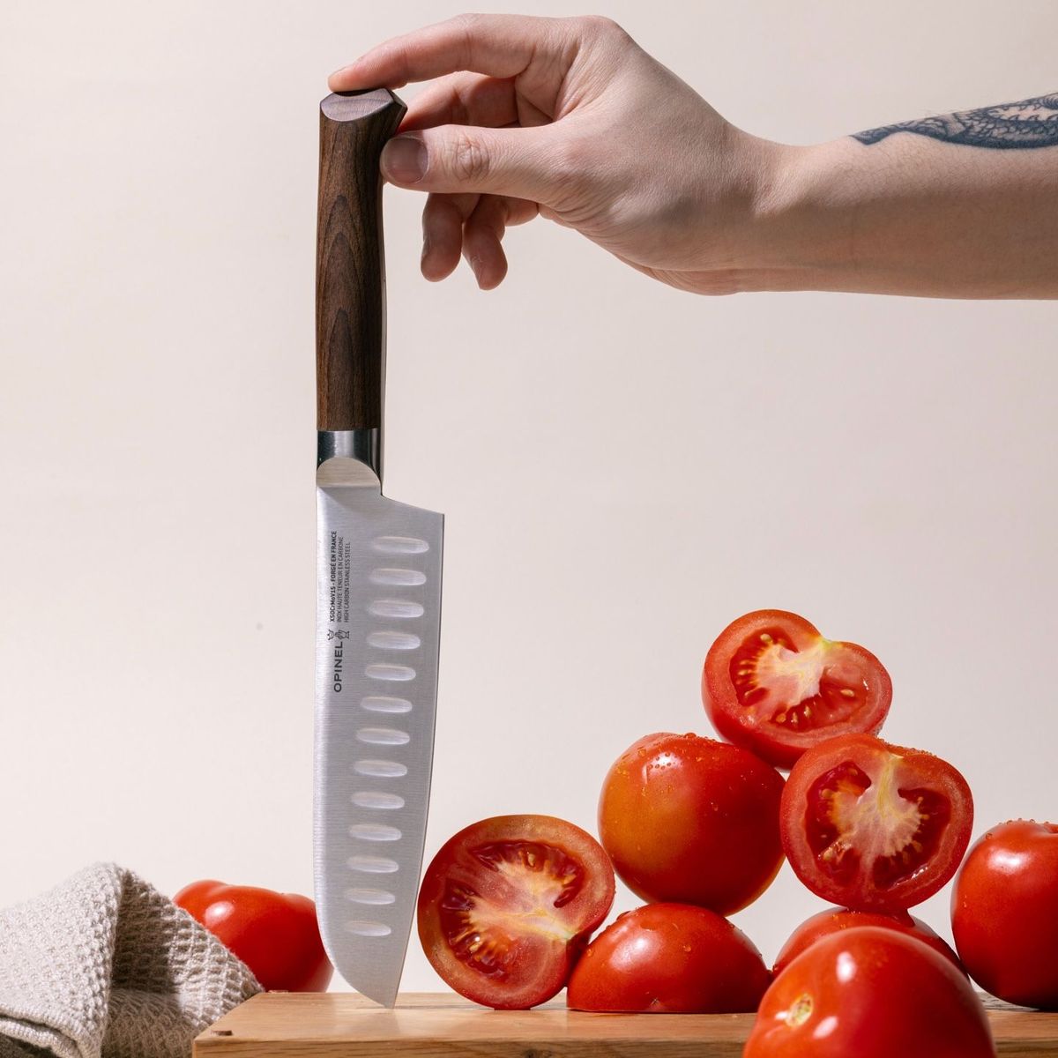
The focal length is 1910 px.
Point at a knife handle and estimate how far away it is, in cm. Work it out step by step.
Position in the image: (351, 259)
Edge pixels: (345, 428), (354, 94)
Size in the image = √((354 - 345)² + (428 - 94)²) = 334 px
Physical size ≈ 11.2 cm
Depth = focal length × physical size / size in the image = 1910 × 11.2 / 334 = 64.0 cm
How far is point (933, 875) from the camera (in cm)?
59.9
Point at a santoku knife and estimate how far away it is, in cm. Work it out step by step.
Position in the image: (365, 584)
Edge pixels: (353, 95), (384, 1003)
Size in the image = √((384 - 353)² + (1003 - 95)²) = 909 px
Physical size ≈ 30.0 cm
Depth = focal length × physical size / size in the image = 1910 × 30.0 / 909 = 63.0 cm
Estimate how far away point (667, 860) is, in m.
0.618
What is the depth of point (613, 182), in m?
0.661
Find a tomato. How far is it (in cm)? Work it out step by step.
Position in the image: (512, 906)
Edge pixels: (449, 983), (580, 829)
Size in the image = √((580 - 449)² + (983 - 829)²) = 202 px
Physical size ≈ 6.6 cm
Depth = focal length × physical size / size in the image = 1910 × 6.6 / 202 = 62.4 cm
